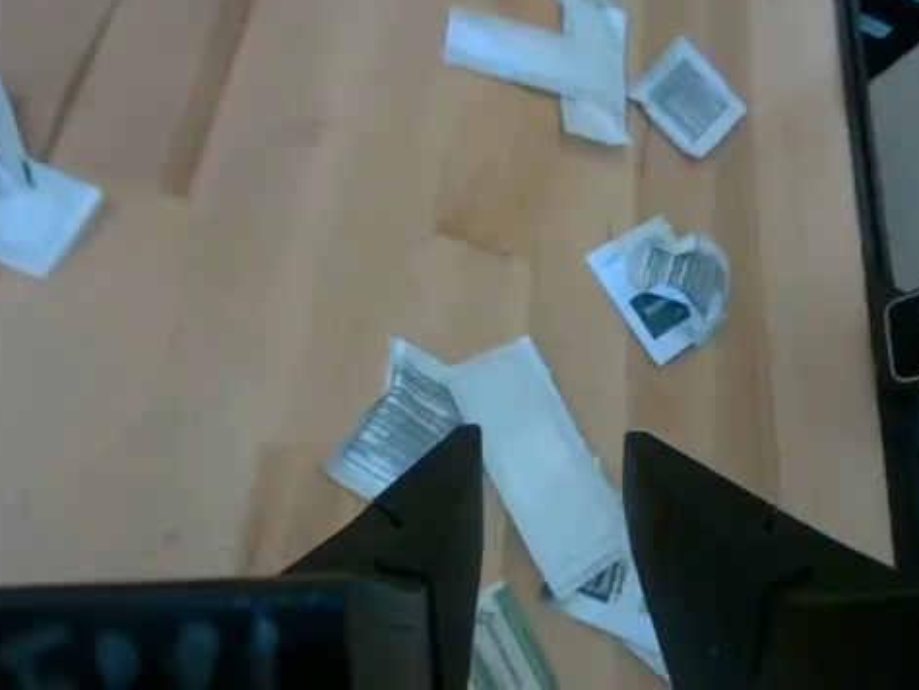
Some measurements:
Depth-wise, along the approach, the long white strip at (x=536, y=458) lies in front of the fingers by 4 inches.
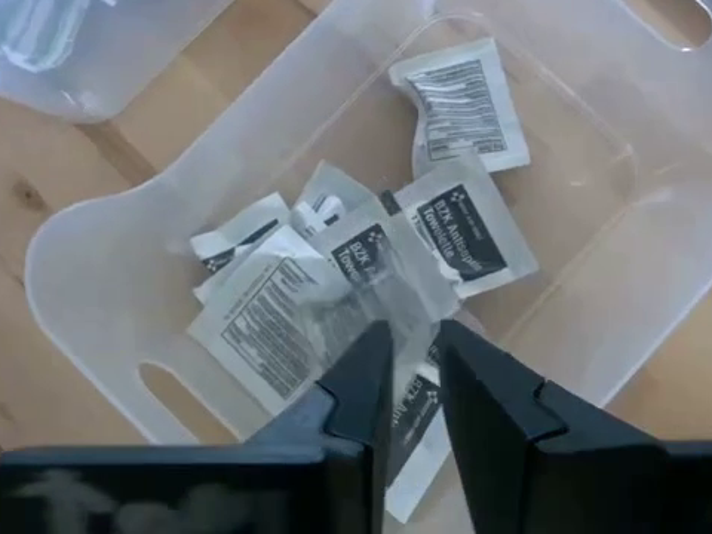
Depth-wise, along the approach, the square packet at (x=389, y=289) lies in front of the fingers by 2 inches.
